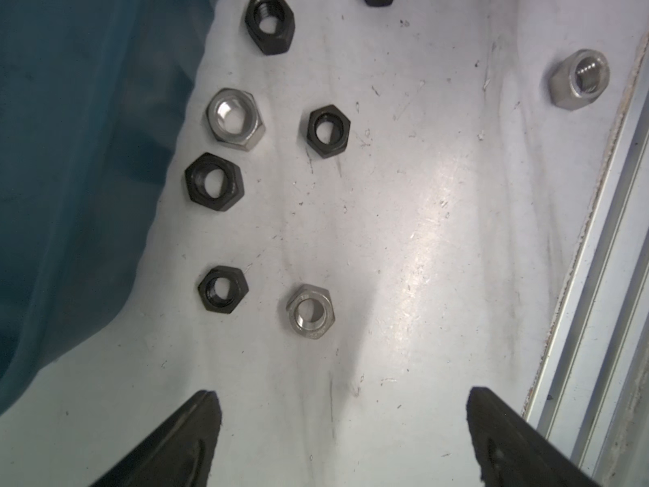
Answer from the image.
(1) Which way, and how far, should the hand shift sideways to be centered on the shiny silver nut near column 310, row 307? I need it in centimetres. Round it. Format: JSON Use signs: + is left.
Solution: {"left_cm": 1}
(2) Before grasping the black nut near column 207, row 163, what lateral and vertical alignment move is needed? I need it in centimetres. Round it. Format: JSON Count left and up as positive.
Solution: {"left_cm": 6, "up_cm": 6}
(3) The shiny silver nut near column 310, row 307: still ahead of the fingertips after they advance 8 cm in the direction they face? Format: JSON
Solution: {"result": false}
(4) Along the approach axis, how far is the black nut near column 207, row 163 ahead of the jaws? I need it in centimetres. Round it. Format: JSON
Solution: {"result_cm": 7}
